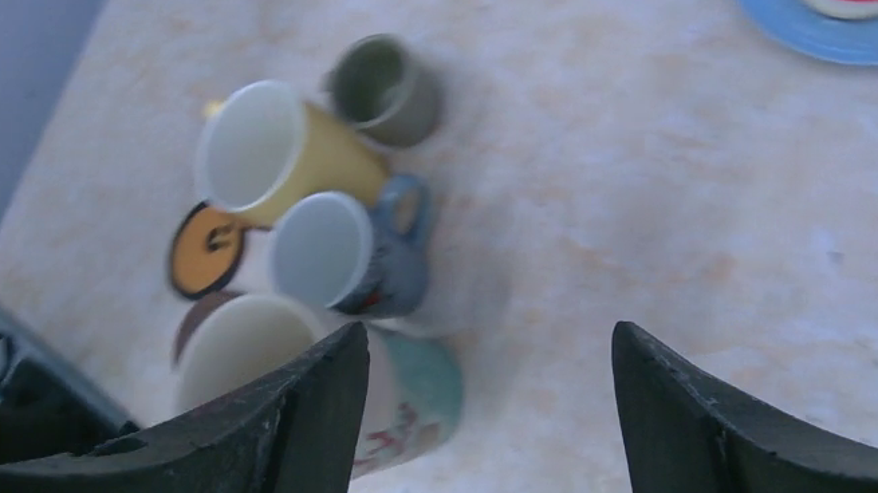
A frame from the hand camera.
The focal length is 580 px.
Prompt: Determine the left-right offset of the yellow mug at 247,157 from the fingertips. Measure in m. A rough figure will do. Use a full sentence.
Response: The side offset from the fingertips to the yellow mug at 247,157 works out to 0.16m to the left.

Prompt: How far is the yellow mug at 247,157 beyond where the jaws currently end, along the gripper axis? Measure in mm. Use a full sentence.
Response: Projected onto the approach axis, the distance from the fingertips to the yellow mug at 247,157 comes to 203mm.

